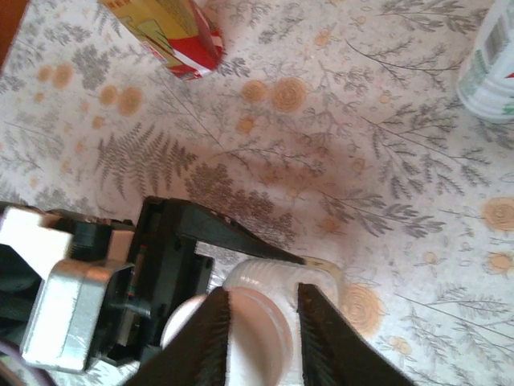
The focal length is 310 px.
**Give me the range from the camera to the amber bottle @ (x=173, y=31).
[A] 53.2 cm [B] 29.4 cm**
[B]

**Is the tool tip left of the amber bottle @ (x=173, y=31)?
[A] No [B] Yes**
[A]

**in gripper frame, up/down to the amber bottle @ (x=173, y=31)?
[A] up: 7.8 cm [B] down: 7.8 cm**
[A]

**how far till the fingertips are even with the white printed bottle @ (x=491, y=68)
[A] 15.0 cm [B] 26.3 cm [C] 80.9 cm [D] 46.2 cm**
[A]

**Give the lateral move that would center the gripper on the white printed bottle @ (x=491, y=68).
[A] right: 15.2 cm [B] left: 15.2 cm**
[A]

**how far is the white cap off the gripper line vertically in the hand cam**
down: 1.2 cm

